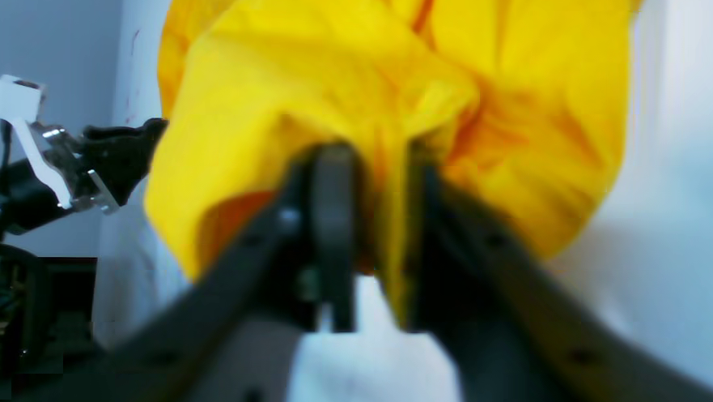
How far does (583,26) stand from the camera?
0.12 metres

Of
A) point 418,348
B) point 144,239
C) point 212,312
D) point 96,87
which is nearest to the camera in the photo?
point 212,312

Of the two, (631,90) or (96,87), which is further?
(96,87)

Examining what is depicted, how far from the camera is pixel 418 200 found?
3.85 inches

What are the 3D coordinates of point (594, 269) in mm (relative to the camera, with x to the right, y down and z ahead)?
(70, 20, 127)

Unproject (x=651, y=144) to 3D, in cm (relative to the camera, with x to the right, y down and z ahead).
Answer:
(8.3, -1.6, 12.0)

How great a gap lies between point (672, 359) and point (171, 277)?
43.1 cm

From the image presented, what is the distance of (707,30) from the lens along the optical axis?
0.11 metres

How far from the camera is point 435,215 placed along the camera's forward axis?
93mm

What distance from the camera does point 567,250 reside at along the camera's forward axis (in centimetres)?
12.9

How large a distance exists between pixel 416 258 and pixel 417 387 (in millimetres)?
101

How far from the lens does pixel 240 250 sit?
8.5cm

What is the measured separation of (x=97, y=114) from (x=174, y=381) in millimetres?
1062

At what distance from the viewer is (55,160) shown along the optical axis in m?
0.39

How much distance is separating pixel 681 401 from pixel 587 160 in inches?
3.36

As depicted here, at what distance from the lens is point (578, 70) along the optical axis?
12.0 cm

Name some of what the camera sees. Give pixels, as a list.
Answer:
- t-shirt [389,53]
